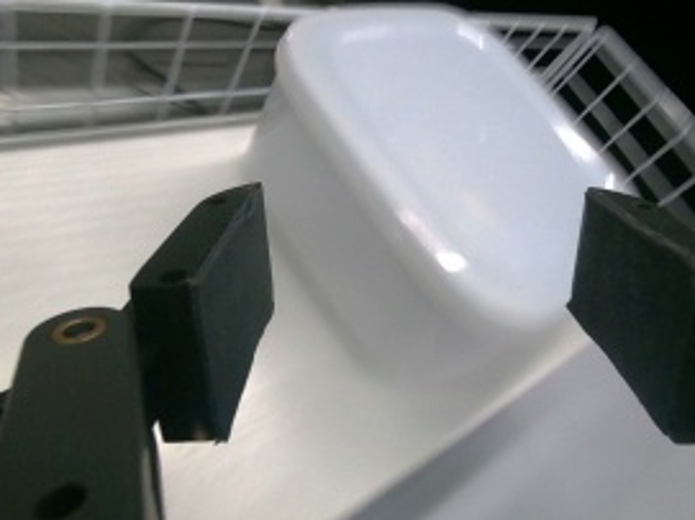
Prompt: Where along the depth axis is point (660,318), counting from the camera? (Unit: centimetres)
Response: Its depth is about 8.1 centimetres.

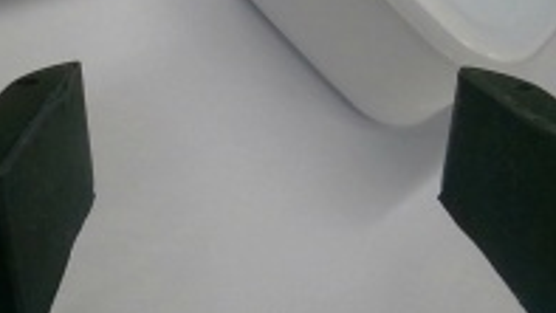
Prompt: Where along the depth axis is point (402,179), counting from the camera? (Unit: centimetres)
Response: Its depth is about 24.9 centimetres.

